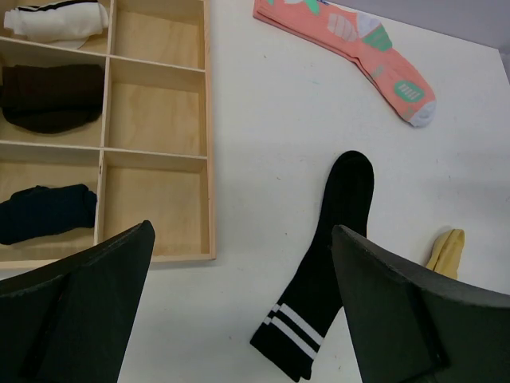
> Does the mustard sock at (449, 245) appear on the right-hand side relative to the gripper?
yes
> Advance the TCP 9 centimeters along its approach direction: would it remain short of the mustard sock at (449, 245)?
yes
